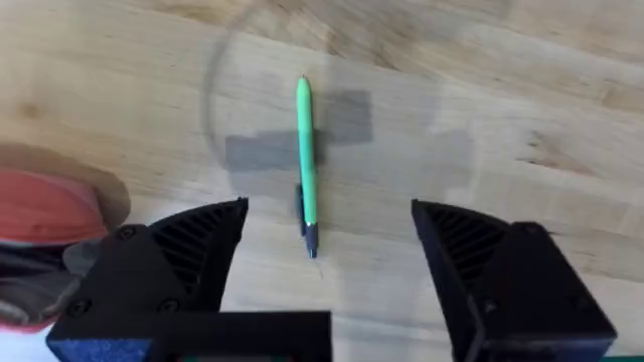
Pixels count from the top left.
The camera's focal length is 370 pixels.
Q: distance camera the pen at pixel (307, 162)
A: The pen at pixel (307, 162) sits about 27.9 cm away.
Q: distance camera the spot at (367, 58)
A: The spot at (367, 58) sits about 26.5 cm away.
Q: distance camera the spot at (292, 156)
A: The spot at (292, 156) sits about 28.6 cm away.
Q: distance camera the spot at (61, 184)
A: The spot at (61, 184) sits about 26.2 cm away.
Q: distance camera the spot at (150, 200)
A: The spot at (150, 200) sits about 28.9 cm away.
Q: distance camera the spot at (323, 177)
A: The spot at (323, 177) sits about 29.4 cm away.
